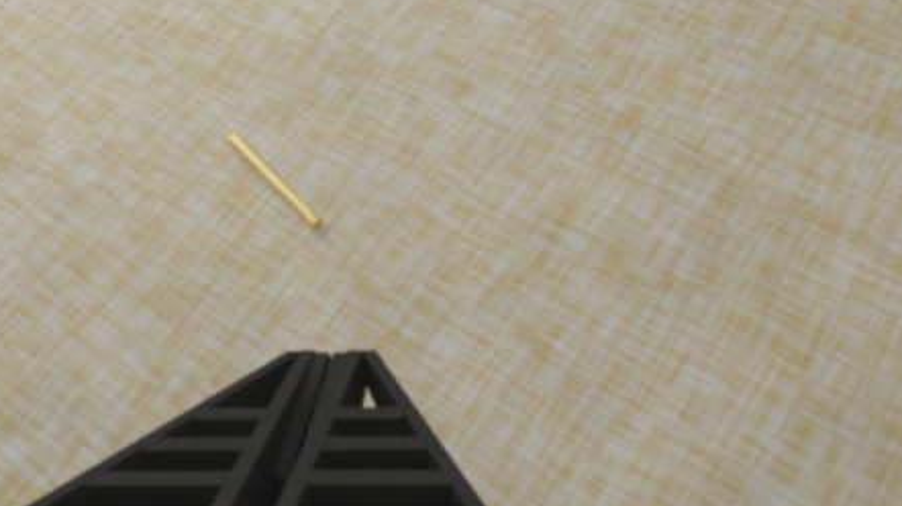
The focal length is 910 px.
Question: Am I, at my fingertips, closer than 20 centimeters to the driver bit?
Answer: No.

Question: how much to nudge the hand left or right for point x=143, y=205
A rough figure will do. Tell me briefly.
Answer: For point x=143, y=205: 15 centimeters to the left.

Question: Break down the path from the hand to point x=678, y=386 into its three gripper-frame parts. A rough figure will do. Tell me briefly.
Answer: Move the gripper 8 centimeters to the right, 14 centimeters down and 17 centimeters forward.

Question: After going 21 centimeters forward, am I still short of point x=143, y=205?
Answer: Yes.

